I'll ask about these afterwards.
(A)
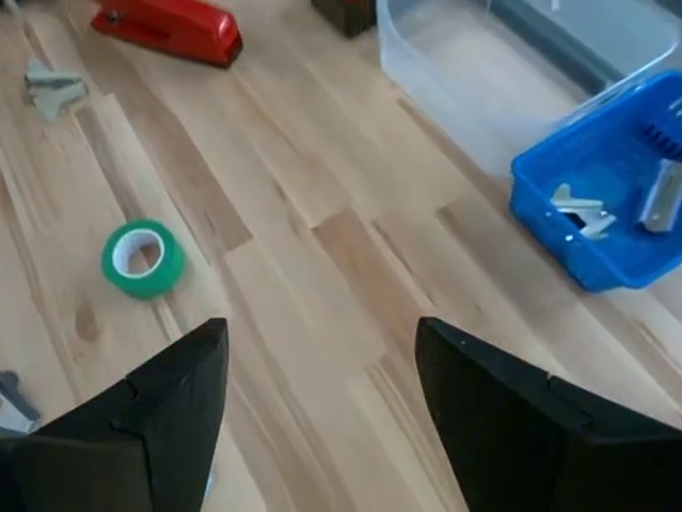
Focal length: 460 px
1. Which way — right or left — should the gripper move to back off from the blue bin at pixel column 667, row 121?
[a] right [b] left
[b]
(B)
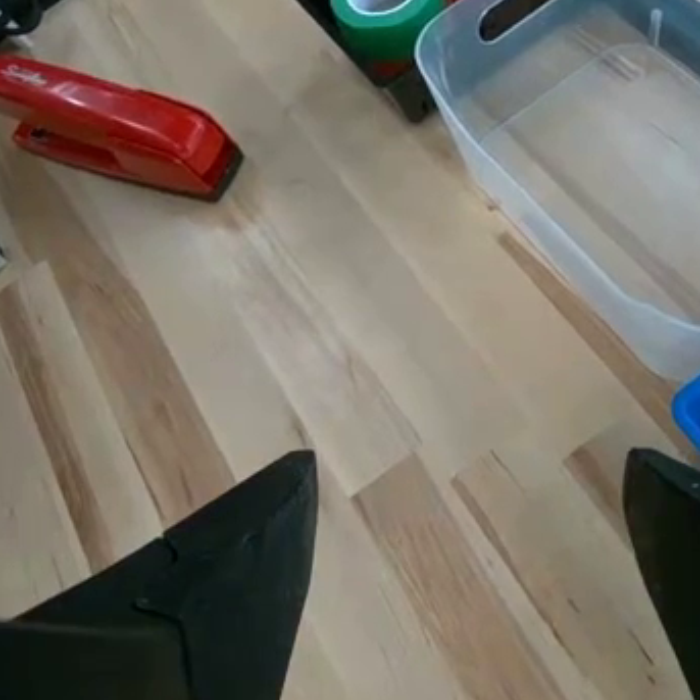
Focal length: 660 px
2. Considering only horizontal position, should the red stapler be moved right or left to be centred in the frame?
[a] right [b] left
[a]
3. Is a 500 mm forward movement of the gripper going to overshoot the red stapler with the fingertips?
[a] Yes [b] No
[a]
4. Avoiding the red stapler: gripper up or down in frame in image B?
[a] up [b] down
[b]
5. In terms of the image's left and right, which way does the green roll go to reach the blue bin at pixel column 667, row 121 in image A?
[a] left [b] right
[b]
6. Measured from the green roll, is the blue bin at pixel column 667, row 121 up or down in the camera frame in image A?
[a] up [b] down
[a]
